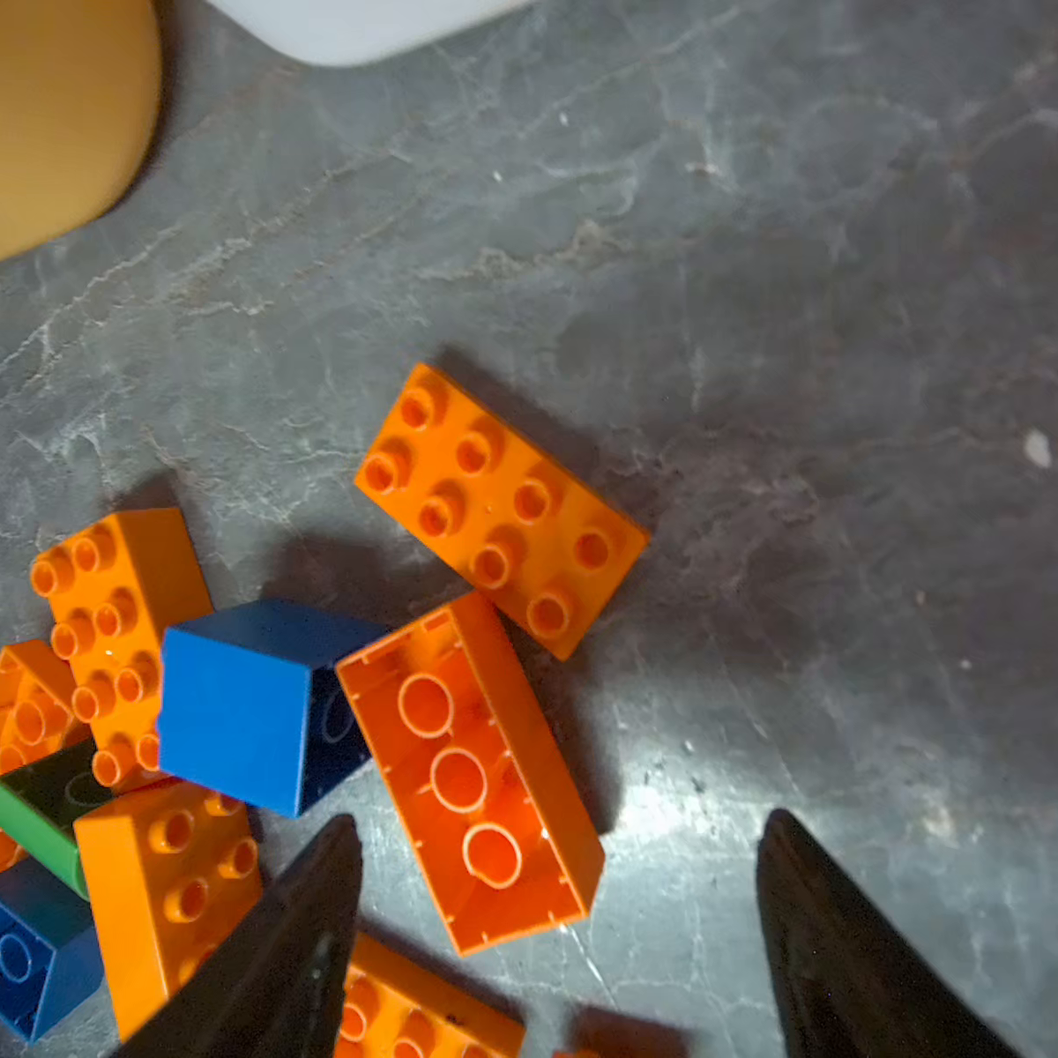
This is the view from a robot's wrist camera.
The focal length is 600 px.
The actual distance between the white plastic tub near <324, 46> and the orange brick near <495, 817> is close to 16.0 cm.
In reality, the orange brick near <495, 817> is 3.7 cm wide.
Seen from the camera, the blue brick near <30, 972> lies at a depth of 16.6 cm.
